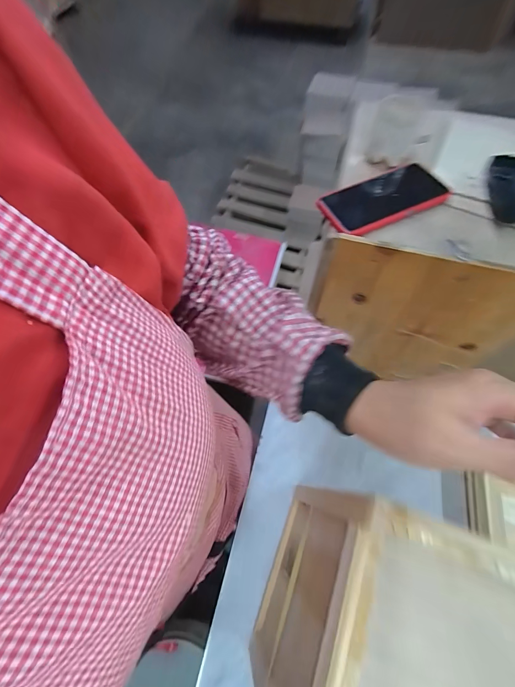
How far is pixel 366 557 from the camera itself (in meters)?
0.226

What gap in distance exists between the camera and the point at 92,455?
0.432 feet

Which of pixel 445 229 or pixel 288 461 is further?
pixel 288 461

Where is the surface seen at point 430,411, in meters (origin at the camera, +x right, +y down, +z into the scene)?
(0.104, 0.040, 0.186)

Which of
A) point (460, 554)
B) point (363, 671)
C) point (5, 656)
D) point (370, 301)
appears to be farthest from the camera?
point (370, 301)

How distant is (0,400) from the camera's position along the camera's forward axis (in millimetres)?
112

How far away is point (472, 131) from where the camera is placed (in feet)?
1.594

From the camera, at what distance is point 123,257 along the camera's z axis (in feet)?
0.560

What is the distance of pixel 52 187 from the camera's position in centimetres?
13.0

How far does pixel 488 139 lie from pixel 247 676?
0.901 metres

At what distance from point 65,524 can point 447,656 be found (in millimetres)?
267

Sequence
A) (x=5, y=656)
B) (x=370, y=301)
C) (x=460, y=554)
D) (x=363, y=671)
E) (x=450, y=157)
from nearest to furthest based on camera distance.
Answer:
(x=5, y=656) → (x=363, y=671) → (x=460, y=554) → (x=370, y=301) → (x=450, y=157)

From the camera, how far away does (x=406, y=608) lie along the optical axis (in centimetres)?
22.4

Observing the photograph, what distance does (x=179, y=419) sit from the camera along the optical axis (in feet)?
0.579

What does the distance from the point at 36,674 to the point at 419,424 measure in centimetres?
21.2

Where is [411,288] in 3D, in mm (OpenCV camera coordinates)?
(203, -73, 414)

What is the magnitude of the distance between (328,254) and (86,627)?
40.7 centimetres

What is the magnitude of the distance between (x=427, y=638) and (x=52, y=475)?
0.271 m

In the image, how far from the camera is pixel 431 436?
0.603 feet

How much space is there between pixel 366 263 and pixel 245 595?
55.7 cm

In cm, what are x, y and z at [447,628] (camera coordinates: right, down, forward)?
(13.4, 20.2, 22.1)

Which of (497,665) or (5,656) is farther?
(497,665)

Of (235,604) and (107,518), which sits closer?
(107,518)
